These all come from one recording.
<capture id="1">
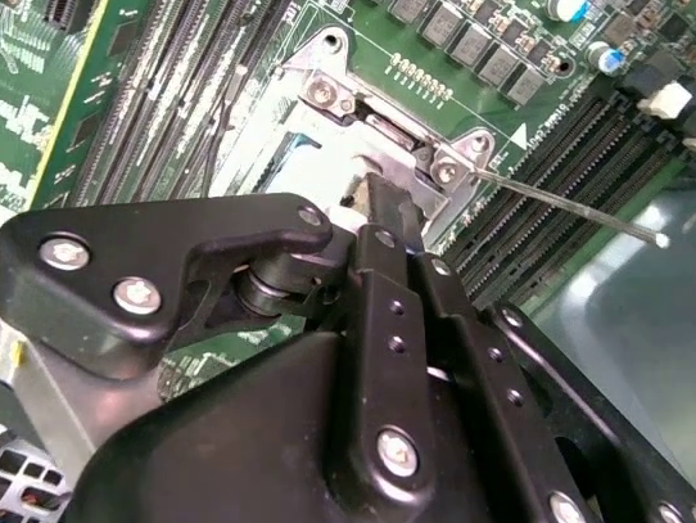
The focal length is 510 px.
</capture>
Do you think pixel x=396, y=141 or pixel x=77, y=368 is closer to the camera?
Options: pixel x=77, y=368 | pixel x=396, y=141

pixel x=77, y=368

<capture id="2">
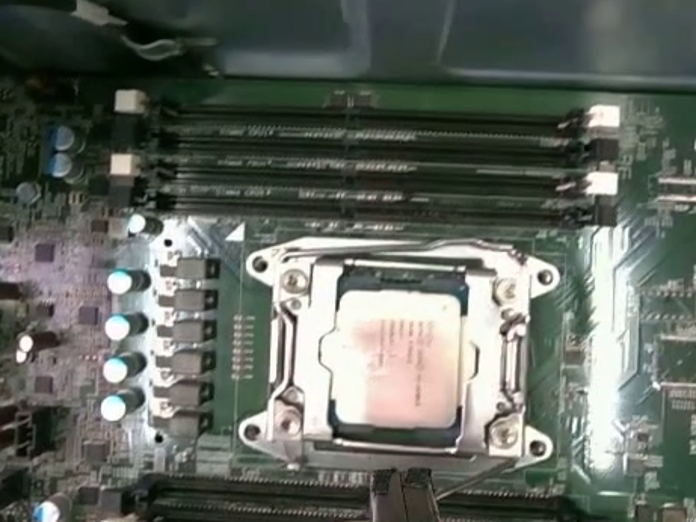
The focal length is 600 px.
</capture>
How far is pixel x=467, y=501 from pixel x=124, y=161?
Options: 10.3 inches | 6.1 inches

6.1 inches

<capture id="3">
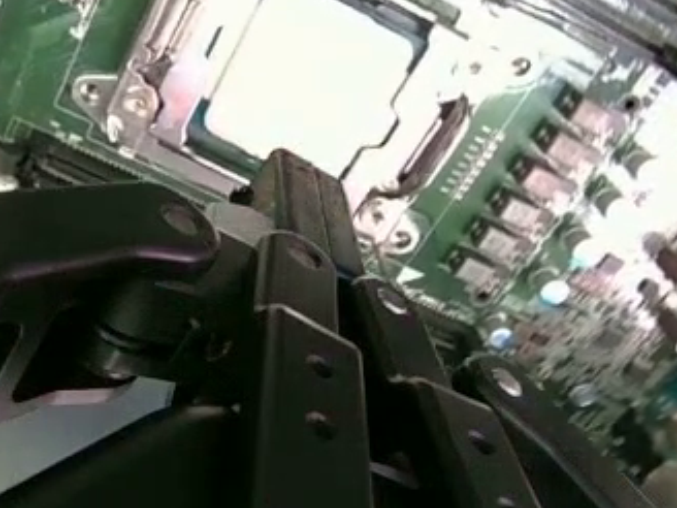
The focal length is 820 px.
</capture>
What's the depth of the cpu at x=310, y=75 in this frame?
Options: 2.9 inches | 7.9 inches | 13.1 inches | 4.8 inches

7.9 inches

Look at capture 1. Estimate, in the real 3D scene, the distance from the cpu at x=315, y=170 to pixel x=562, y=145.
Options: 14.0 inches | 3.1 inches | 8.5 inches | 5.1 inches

3.1 inches

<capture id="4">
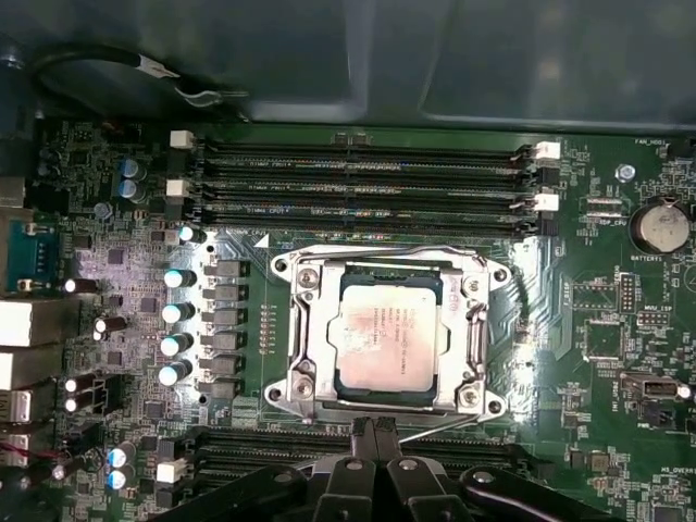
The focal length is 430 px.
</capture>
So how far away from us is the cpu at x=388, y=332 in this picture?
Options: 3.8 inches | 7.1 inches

7.1 inches

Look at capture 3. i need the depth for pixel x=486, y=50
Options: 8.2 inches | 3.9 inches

8.2 inches

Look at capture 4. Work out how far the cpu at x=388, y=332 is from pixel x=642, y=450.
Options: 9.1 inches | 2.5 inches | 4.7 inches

4.7 inches

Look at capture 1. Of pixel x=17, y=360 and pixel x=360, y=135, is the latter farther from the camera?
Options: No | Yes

Yes

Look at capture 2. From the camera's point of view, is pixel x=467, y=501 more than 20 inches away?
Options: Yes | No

No

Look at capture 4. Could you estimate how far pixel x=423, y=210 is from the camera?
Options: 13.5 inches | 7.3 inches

7.3 inches

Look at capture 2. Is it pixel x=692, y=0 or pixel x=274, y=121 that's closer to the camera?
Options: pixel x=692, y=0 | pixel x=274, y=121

pixel x=692, y=0

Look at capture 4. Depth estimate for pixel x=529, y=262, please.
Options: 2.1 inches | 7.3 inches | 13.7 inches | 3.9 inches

7.3 inches

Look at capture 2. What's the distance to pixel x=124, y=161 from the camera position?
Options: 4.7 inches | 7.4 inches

7.4 inches

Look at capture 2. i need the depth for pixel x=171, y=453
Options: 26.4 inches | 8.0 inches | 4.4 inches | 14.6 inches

8.0 inches

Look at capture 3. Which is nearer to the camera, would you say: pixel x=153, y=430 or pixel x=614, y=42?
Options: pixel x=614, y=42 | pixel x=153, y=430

pixel x=153, y=430

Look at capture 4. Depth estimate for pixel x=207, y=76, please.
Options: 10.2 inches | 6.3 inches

6.3 inches

